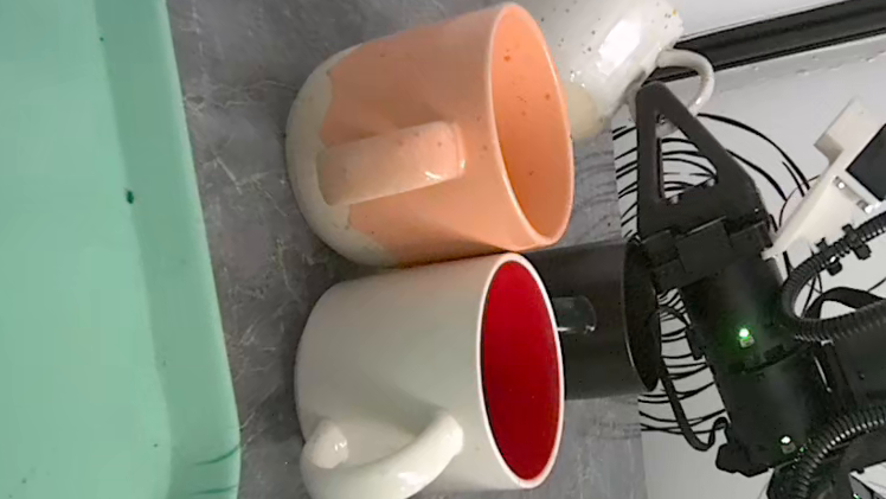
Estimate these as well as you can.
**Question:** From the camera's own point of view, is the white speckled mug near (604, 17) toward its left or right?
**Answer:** right

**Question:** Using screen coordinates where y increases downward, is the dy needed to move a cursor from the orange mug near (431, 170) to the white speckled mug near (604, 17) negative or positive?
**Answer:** negative

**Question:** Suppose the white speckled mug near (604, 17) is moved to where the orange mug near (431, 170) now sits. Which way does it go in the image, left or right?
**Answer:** left

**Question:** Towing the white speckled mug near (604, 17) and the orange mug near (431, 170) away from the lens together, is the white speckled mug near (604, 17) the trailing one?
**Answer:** no

